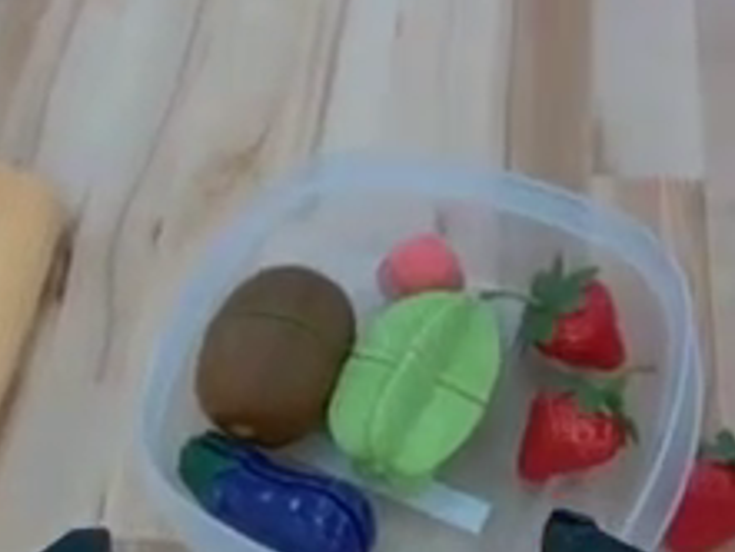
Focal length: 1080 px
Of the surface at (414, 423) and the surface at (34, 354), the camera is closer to the surface at (414, 423).
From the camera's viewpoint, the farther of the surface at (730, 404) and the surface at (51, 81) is the surface at (51, 81).
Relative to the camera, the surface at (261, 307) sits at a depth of 365 mm.
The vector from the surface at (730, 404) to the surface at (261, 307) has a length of 171 mm.
